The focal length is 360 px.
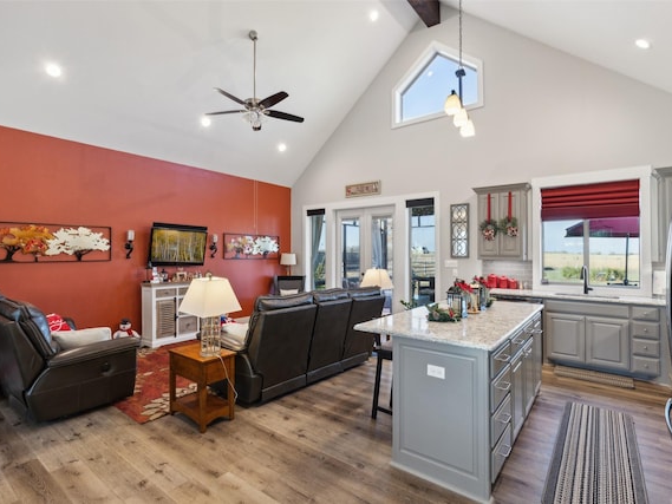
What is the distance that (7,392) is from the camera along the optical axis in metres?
3.42

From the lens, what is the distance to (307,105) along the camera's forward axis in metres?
6.76

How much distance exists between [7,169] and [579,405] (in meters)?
7.18

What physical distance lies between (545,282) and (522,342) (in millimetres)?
2844

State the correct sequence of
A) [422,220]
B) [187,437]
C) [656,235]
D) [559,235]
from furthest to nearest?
[422,220]
[559,235]
[656,235]
[187,437]

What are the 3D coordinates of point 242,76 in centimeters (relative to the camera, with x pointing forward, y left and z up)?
(558, 146, 275)

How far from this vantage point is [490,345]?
81.6 inches

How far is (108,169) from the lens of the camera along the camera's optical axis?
18.1 feet

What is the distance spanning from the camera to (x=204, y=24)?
15.1 feet

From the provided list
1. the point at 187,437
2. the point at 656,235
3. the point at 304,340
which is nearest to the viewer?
the point at 187,437

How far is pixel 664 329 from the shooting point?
4011 millimetres

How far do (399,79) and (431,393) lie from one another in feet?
20.3

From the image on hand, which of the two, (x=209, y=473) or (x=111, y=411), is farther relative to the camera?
(x=111, y=411)

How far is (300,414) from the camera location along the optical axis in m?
3.31

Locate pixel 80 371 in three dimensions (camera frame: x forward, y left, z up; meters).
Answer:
(3.21, 2.30, -1.08)

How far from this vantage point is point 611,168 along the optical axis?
187 inches

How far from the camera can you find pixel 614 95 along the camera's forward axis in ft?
15.4

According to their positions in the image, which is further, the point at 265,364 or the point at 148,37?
the point at 148,37

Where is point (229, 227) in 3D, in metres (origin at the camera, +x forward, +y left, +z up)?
(7.24, 2.16, 0.50)

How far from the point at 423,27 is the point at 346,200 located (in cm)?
343

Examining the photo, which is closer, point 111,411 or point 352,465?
point 352,465

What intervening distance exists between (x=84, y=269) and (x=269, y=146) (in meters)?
3.88

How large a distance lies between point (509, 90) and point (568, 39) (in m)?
1.04
